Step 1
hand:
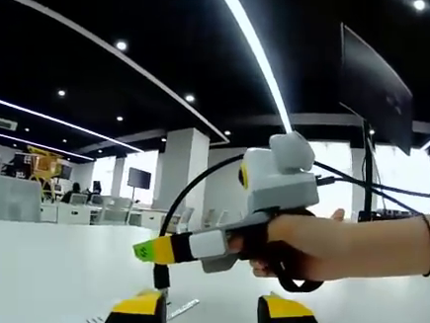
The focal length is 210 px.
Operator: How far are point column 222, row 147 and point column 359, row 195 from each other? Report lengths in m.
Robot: 3.73 m
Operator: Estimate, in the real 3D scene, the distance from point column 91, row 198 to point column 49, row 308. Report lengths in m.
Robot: 4.82 m
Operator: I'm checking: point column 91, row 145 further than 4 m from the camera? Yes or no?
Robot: Yes
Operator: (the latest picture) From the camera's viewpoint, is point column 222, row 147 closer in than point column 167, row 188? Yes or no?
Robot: No
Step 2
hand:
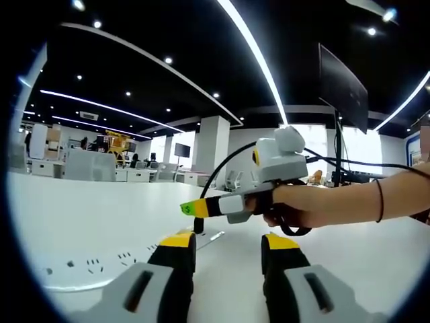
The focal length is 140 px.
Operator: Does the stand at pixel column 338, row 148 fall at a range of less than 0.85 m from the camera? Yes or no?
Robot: Yes
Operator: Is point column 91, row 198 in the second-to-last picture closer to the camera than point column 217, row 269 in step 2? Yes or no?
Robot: No
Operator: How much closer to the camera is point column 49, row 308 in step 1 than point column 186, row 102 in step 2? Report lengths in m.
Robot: 3.82 m
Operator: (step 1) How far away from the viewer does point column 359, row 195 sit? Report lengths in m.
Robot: 3.71 m
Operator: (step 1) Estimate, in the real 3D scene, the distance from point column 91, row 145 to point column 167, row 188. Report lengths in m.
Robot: 3.45 m
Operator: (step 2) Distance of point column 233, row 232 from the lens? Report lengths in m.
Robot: 0.24 m
